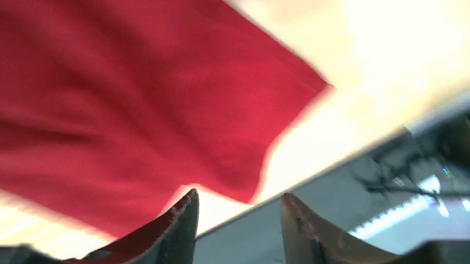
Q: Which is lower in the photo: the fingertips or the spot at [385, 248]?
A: In the photo, the spot at [385, 248] appears lower than the fingertips.
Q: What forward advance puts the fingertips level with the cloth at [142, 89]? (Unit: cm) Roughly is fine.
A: The cloth at [142, 89]: 10 cm.
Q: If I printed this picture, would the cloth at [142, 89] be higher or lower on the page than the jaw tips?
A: The cloth at [142, 89] is higher in the picture.
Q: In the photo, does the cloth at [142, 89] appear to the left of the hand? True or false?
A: true
